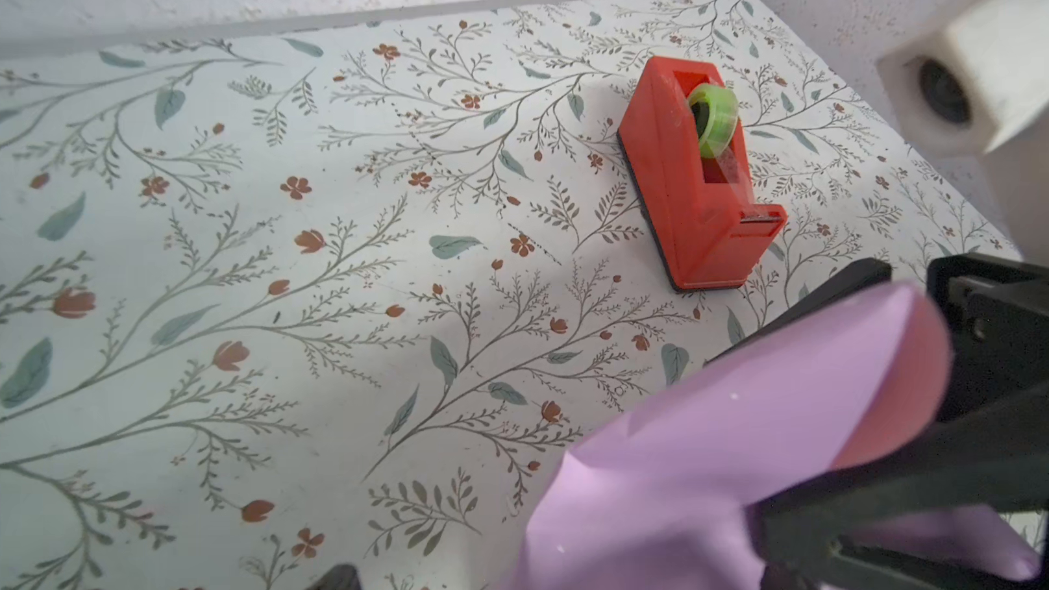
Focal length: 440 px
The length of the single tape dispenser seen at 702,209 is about 16 centimetres.
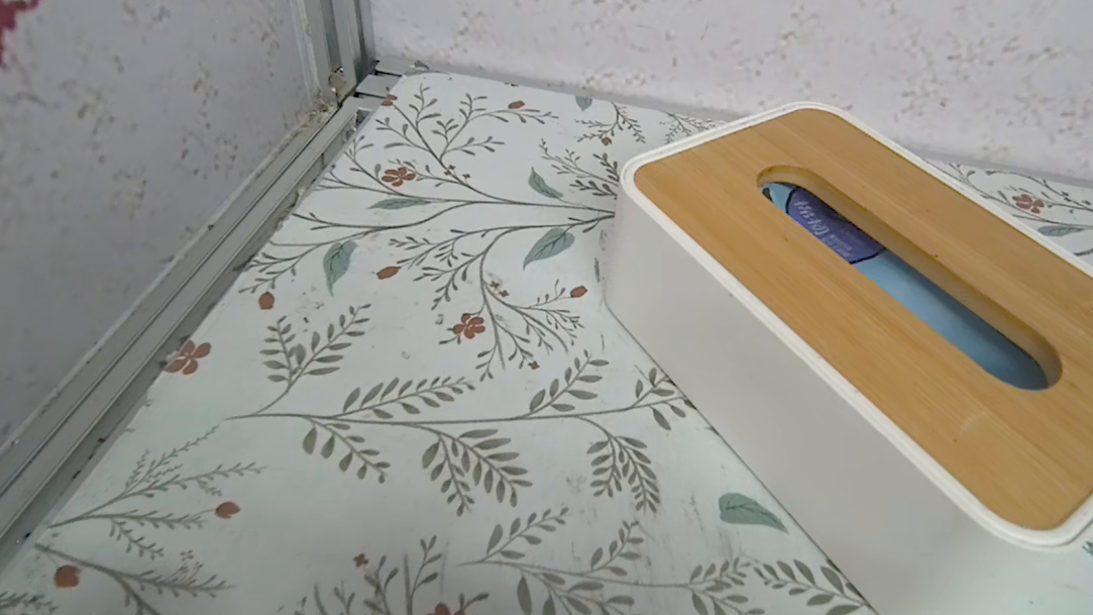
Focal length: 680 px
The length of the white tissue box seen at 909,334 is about 17 centimetres.
